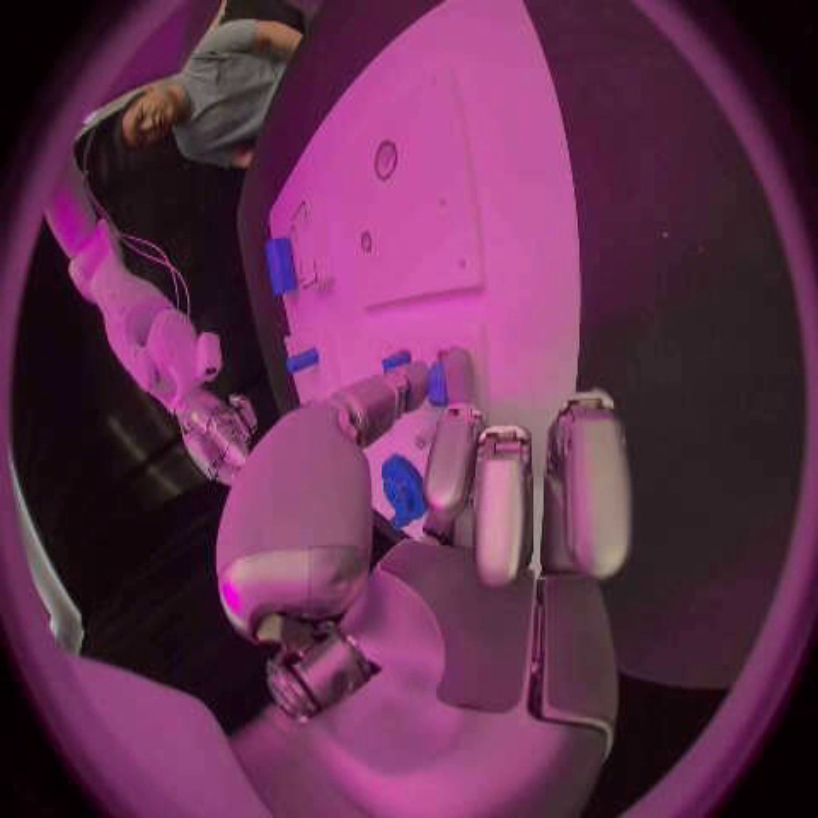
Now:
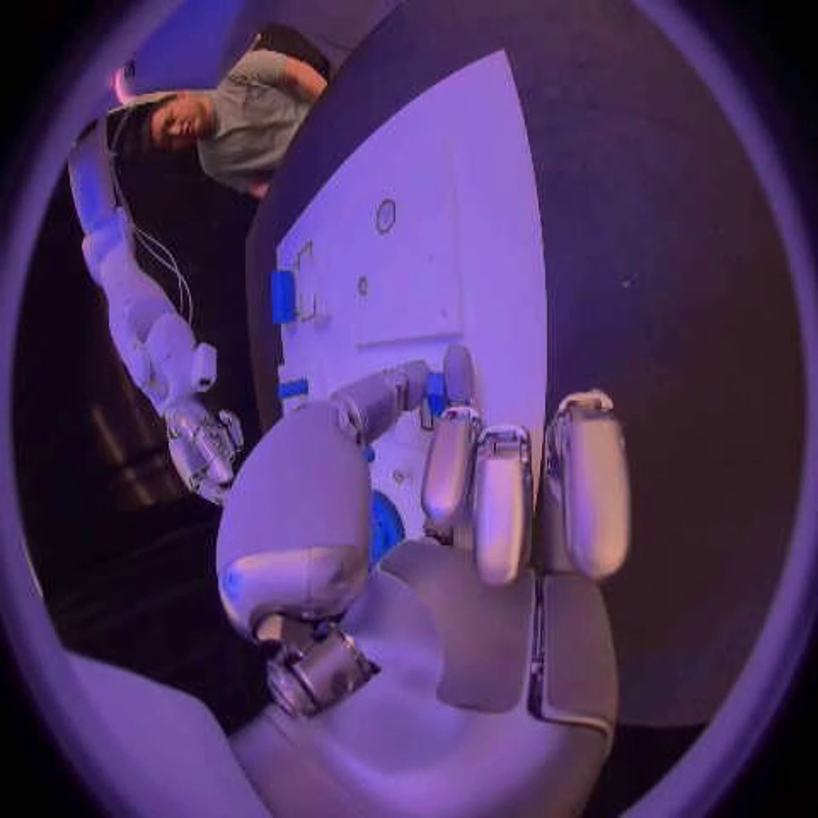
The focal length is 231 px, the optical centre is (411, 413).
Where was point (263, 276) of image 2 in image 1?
[258, 249]
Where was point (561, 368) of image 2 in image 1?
[596, 325]
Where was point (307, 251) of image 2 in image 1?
[301, 213]
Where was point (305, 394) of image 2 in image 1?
[316, 364]
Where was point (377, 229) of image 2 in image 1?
[377, 176]
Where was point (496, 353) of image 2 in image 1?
[524, 307]
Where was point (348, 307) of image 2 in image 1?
[352, 267]
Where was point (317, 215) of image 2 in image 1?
[308, 173]
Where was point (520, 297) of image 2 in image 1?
[549, 243]
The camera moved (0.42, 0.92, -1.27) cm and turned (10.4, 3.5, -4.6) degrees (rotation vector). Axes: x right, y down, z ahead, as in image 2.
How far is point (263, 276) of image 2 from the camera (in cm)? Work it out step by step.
Match in image 1: (258, 249)
Lens distortion: too large to triangulate
Depth by eye ≈ 41.7 cm
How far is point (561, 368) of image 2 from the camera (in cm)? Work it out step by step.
Match in image 1: (596, 325)
Lens distortion: too large to triangulate
Depth by eye ≈ 11.0 cm
